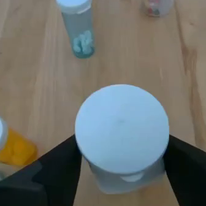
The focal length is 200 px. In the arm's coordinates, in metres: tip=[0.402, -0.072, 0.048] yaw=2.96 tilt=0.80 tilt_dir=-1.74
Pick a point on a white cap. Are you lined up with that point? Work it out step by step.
White cap: pixel (122, 129)
Going straight down, the gripper lands at: (120, 145)
Gap right in the image ≈ -0.001 m
Gap up in the image ≈ -0.002 m
Image right, in the arm's axes = (cos(yaw), sin(yaw)) = (cos(2.96), sin(2.96)) = (-0.984, 0.181)
Image up, in the arm's axes = (-sin(yaw), cos(yaw)) = (-0.181, -0.984)
Move = gap right × image right + gap up × image up = -0.001 × (-0.984, 0.181) + (-0.002) × (-0.181, -0.984) = (0.001, 0.002) m
Target = tip + move = (0.402, -0.072) + (0.001, 0.002) = (0.403, -0.070) m
Length of the move = √(0.001² + 0.002²) = 0.002 m
Lined up (within 0.02 m)? 0.002 < 0.02, so yes
